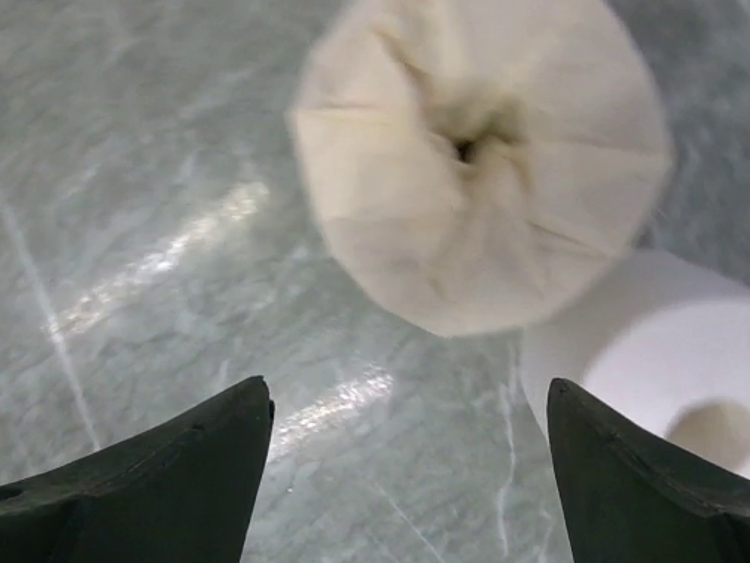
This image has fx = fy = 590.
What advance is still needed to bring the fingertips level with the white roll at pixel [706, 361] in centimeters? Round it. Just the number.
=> 4
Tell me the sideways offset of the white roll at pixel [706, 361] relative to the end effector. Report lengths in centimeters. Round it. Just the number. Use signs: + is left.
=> -10
